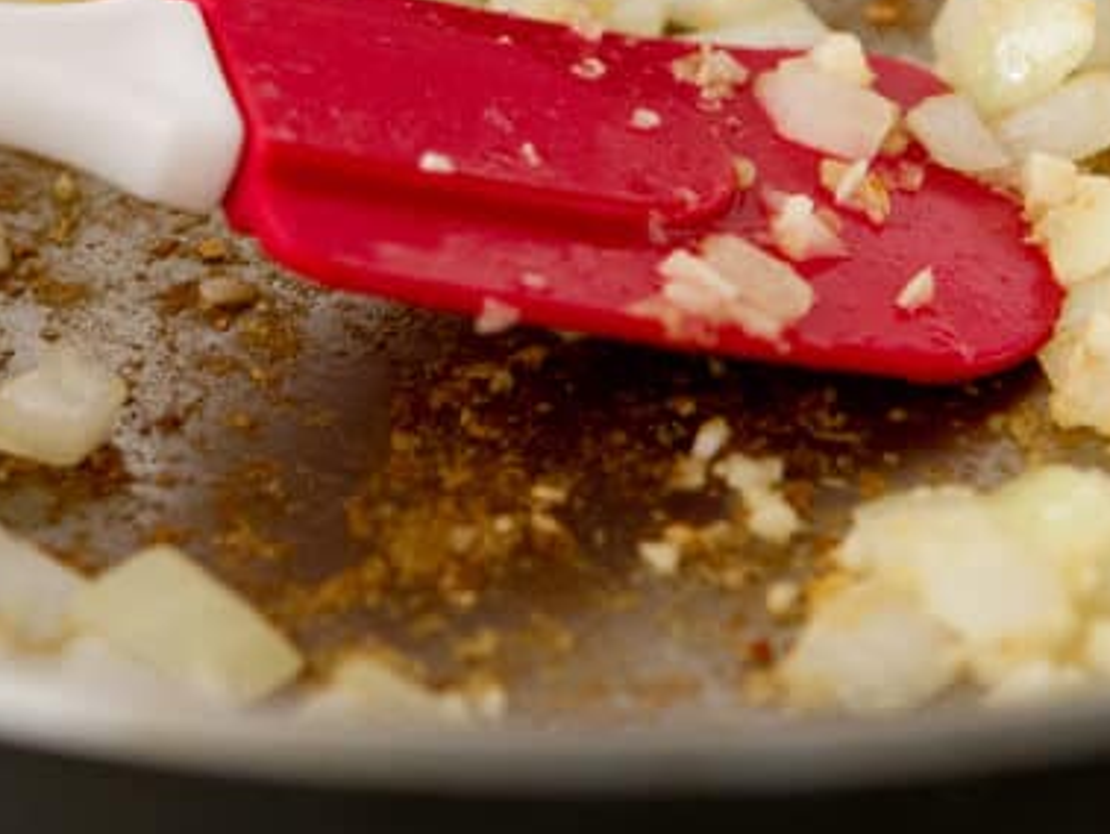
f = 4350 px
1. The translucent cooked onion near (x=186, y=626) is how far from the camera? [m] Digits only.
0.329
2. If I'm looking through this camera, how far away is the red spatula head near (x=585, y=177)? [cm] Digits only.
35.2
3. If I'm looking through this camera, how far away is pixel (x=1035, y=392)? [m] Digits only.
0.364
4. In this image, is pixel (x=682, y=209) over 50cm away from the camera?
nope
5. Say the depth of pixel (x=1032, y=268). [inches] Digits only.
14.4
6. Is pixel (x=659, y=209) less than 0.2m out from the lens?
nope
